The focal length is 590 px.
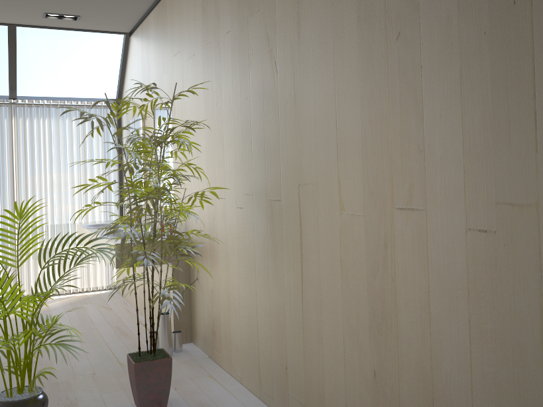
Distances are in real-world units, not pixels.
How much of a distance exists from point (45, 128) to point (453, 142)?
17.8ft

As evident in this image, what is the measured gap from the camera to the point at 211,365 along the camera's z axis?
3.88 m

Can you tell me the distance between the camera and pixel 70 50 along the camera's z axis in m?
16.0

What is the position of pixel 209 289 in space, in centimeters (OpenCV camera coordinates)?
(-41, 57, 399)

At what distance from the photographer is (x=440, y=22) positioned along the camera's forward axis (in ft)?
5.80

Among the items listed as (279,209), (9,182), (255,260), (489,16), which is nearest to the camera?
(489,16)

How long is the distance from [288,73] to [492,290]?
1508mm

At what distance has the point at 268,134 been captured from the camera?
2989mm

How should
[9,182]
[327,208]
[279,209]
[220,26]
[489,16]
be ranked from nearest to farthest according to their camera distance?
1. [489,16]
2. [327,208]
3. [279,209]
4. [220,26]
5. [9,182]

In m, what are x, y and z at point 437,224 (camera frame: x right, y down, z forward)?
(0.52, 0.07, 1.84)

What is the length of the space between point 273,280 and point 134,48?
375cm

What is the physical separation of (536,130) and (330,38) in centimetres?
112

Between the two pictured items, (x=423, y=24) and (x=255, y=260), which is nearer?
(x=423, y=24)

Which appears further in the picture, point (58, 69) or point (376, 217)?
point (58, 69)

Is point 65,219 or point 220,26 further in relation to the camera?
point 65,219

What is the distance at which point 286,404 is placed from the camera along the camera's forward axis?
2.95m

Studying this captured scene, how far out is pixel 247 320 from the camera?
338 cm

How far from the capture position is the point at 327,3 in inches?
94.0

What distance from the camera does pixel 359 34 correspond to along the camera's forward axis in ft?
7.16

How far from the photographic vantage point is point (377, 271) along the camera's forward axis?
2.16 m

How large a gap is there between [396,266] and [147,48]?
4.05 metres

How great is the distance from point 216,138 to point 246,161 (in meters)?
0.53

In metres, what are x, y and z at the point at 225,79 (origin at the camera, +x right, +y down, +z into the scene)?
(-0.28, -0.76, 3.54)
